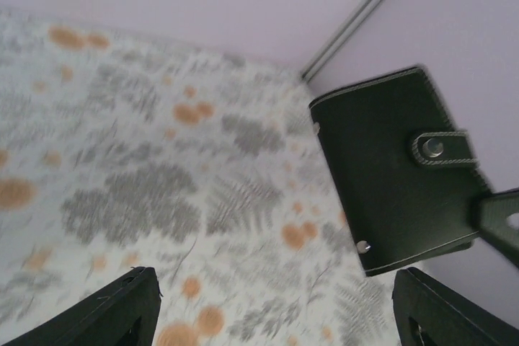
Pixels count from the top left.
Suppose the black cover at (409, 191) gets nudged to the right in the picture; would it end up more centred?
no
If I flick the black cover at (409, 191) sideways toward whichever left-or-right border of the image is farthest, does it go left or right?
left
